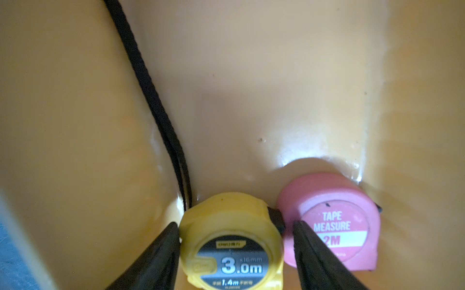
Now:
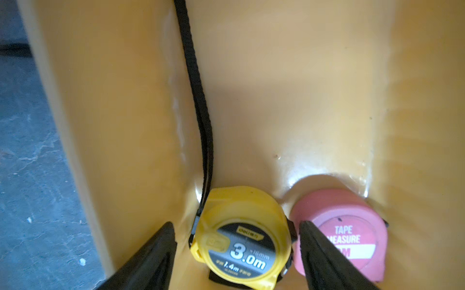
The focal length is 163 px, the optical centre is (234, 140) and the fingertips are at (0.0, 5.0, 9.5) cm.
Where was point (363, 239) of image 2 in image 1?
[354, 226]
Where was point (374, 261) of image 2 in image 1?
[366, 248]
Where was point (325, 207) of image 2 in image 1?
[313, 192]
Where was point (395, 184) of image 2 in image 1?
[390, 166]
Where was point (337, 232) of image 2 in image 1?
[325, 219]
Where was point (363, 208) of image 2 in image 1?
[353, 192]
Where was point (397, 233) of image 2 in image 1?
[391, 219]
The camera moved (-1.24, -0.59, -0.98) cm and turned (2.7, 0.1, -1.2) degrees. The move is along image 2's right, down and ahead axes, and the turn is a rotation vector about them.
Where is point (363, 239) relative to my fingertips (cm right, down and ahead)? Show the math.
In image 1: (354, 226)
Lens distortion: small
With the camera's turn undone = (354, 226) rotated by (-2.7, -0.1, 1.2) degrees = (355, 239)
Shift in x = 355 - 363 = -8 px, too small to triangulate
Depth by eye ≈ 10.0 cm
Right of the camera ≈ 7.9 cm
Down from the camera ≈ 5.7 cm
From the fingertips = (right, down, depth) - fingertips = (7.9, 5.7, 10.0) - (0.0, 5.0, 9.5) = (7.9, 0.7, 0.5) cm
Between the fingers? no
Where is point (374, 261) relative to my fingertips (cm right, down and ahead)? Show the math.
In image 1: (366, 248)
Lens distortion: small
With the camera's turn undone = (366, 248) rotated by (-2.7, -0.1, 1.2) degrees = (368, 262)
Shift in x = 368 - 374 = -6 px, too small to triangulate
Depth by eye ≈ 10.4 cm
Right of the camera ≈ 8.9 cm
Down from the camera ≈ 7.3 cm
From the fingertips = (right, down, depth) - fingertips = (8.9, 7.3, 10.4) - (0.0, 5.0, 9.5) = (8.9, 2.3, 0.9) cm
Between the fingers? no
